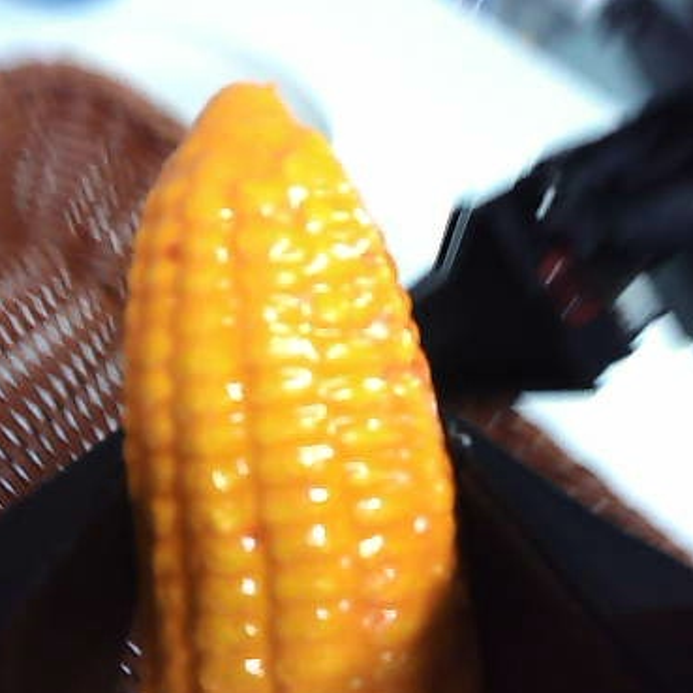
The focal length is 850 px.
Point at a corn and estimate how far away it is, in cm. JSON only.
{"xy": [292, 483], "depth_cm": 9.1}
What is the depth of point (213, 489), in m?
0.092
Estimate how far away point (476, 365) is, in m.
0.233
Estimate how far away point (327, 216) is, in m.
0.102
